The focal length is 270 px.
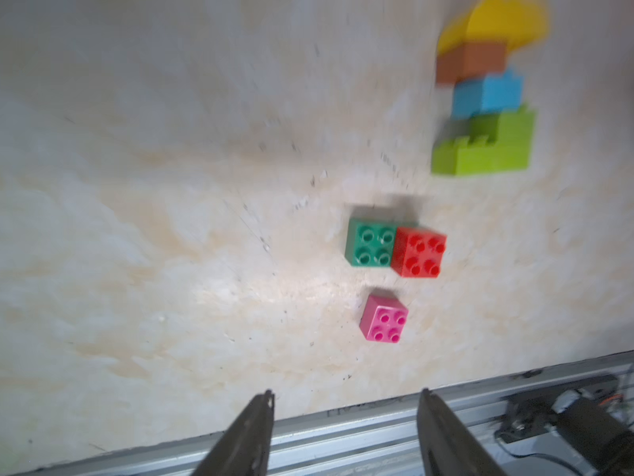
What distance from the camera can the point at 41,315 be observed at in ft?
0.602

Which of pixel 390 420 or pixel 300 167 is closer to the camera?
pixel 300 167

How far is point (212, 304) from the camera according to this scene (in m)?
0.203

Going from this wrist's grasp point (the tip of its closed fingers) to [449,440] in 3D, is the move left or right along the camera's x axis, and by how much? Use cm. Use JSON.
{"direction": "right", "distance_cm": 2.6}

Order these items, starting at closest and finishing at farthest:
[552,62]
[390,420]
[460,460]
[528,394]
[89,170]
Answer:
[460,460] → [89,170] → [552,62] → [390,420] → [528,394]

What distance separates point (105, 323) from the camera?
0.631 feet

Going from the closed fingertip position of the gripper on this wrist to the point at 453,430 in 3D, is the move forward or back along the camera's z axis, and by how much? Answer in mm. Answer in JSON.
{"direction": "back", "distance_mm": 24}

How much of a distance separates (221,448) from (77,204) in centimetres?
17.0

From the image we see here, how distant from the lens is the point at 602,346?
0.316 metres

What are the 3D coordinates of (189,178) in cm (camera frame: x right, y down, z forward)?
(-8.0, -3.4, 17.8)

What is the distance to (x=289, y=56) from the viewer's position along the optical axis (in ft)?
0.555

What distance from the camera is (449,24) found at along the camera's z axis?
0.587ft

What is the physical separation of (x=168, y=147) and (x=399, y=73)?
6.11 inches

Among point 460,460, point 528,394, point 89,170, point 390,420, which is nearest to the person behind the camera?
point 460,460

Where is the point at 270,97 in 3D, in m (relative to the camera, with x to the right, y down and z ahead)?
(-0.028, -0.081, 0.173)

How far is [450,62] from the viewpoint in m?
0.171

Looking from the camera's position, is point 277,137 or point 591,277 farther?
point 591,277

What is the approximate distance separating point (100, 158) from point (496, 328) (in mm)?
358

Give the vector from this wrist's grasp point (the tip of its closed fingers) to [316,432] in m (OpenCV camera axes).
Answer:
(-0.008, 0.125, 0.163)

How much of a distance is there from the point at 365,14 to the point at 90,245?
217mm

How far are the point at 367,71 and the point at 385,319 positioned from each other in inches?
6.67

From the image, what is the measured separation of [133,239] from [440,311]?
25.4cm

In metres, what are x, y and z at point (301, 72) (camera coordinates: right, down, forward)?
(-0.008, -0.096, 0.173)

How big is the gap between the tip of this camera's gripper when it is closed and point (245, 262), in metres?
0.127

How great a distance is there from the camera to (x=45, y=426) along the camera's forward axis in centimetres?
20.4

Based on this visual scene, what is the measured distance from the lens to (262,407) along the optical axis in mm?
83

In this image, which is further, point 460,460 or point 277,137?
point 277,137
